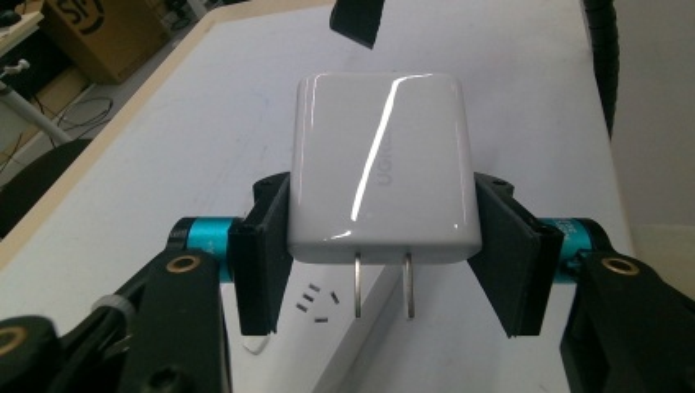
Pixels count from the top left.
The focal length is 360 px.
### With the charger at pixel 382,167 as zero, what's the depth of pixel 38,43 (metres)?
2.060

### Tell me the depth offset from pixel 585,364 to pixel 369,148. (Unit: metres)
0.025

